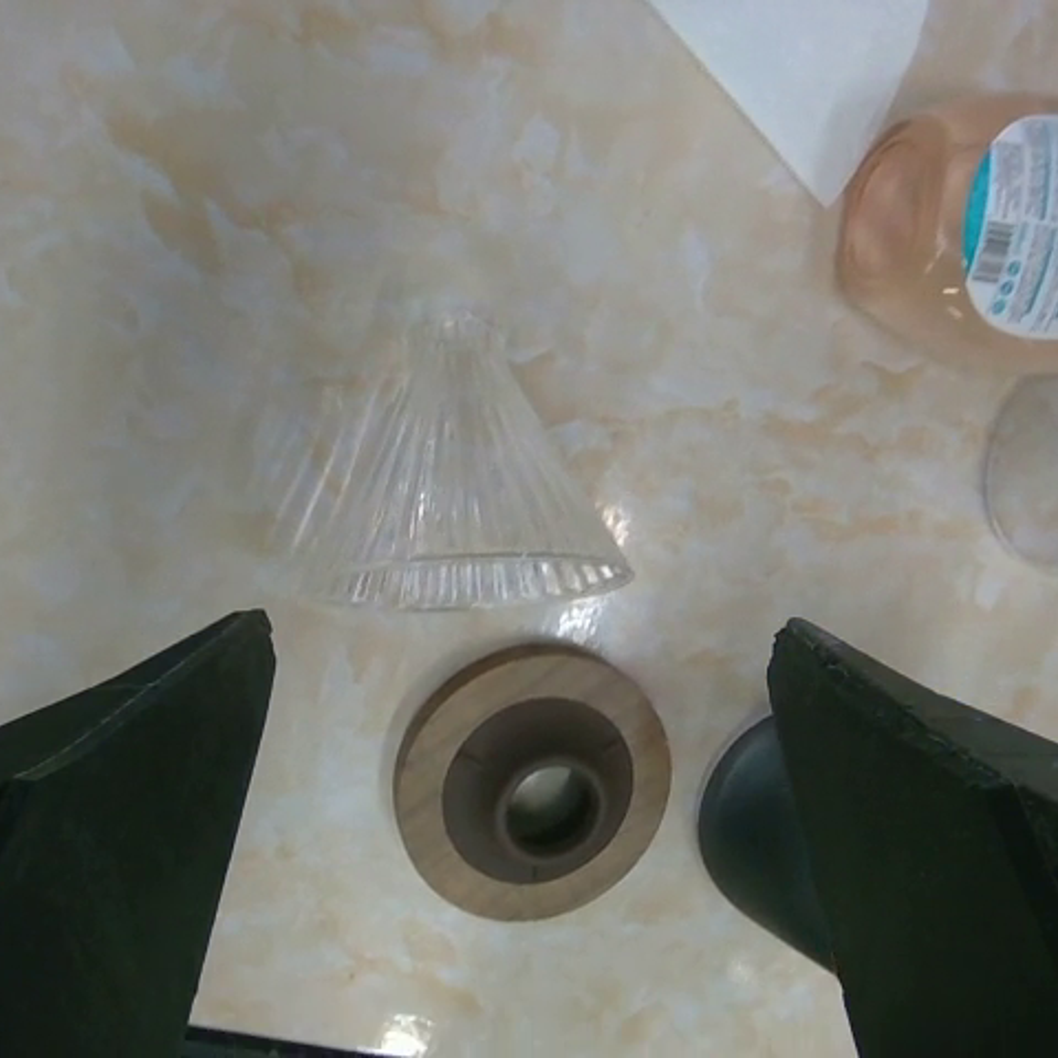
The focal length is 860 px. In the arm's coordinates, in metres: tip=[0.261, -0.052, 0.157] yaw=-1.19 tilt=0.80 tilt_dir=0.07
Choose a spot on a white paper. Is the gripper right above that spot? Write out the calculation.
White paper: at (814, 67)
Where the gripper would land: (392, 539)
Error right in the picture ≈ 0.145 m
Error up in the picture ≈ 0.157 m
Picture right, in the arm's axes = (cos(yaw), sin(yaw)) = (cos(-1.19), sin(-1.19)) = (0.372, -0.928)
Picture up, in the arm's axes = (-sin(yaw), cos(yaw)) = (0.928, 0.372)
Move = error right · picture right + error up · picture up = 0.145 · (0.372, -0.928) + 0.157 · (0.928, 0.372) = (0.200, -0.076) m
Goal = tip + move = (0.261, -0.052) + (0.200, -0.076) = (0.461, -0.128) m
Distance to move = √(0.200² + (-0.076)²) = 0.214 m
Lined up (within 0.02 m)? 0.214 ≥ 0.02, so no
